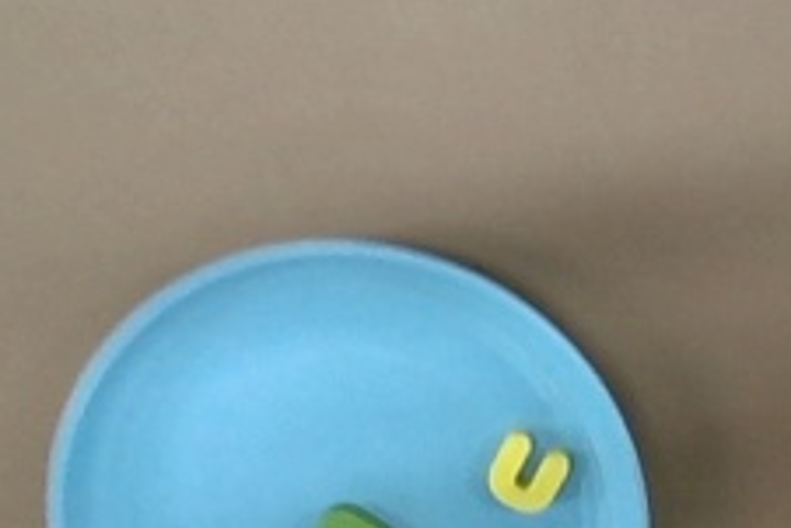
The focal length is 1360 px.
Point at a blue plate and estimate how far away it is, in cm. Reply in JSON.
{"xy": [295, 379], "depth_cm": 44.7}
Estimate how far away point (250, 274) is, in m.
0.422
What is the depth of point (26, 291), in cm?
44.8
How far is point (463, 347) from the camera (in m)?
0.439
